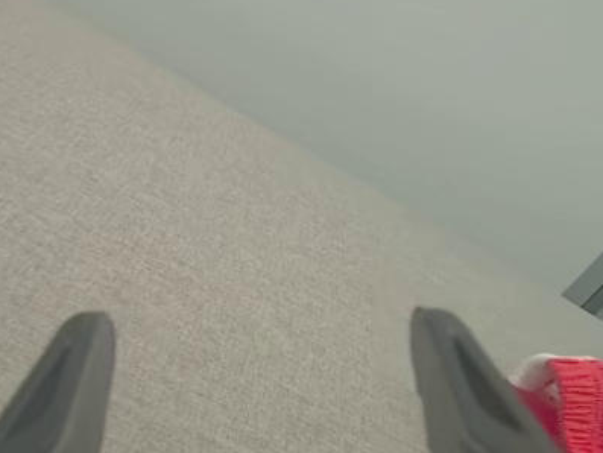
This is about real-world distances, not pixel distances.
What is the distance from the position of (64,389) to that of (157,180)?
248 millimetres

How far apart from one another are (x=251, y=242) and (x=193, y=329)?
0.244ft

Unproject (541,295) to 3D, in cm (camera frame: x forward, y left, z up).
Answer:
(45.7, -14.6, -4.3)

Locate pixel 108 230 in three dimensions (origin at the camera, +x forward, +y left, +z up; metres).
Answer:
(0.279, 0.072, -0.002)

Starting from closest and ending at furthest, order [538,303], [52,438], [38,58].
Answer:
[52,438] → [38,58] → [538,303]

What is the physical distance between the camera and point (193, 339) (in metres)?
0.252

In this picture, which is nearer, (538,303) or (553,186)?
(538,303)

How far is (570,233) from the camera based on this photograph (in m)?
0.764

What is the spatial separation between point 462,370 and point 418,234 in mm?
342

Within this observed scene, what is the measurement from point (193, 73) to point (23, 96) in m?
0.396

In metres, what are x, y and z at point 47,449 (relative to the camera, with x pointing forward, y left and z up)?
(0.076, 0.026, -0.023)

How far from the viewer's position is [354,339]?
30.1 centimetres

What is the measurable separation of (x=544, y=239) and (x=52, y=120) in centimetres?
57.2

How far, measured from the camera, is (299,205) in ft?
1.246

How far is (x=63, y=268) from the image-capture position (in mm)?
250

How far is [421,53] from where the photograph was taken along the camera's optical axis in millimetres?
697

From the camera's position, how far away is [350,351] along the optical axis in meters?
0.293

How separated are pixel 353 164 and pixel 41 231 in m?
0.510

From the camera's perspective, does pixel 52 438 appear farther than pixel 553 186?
No

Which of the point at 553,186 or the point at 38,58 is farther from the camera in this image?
the point at 553,186

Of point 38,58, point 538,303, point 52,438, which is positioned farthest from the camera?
point 538,303

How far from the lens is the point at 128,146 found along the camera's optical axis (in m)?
0.340

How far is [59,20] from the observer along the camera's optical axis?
433 millimetres
